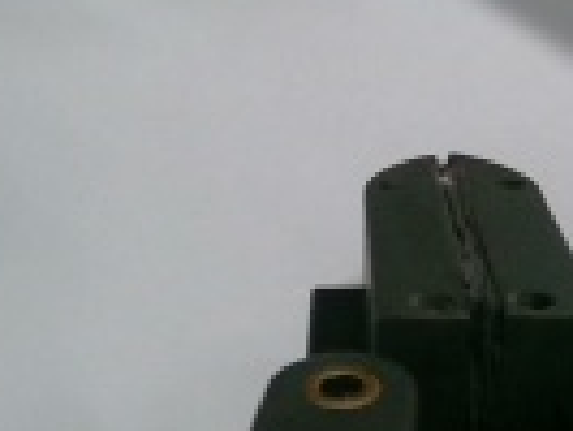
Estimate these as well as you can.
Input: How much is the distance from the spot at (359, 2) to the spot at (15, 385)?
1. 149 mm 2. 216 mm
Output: 1
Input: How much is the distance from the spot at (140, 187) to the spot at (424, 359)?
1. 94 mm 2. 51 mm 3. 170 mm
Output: 3
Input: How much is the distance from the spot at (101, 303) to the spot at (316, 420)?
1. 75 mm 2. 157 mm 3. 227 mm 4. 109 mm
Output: 2
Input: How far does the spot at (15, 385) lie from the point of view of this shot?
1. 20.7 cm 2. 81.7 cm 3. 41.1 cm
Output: 1
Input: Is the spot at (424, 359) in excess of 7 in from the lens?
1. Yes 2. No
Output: 2
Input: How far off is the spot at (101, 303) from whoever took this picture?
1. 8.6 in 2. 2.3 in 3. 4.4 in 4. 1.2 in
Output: 1
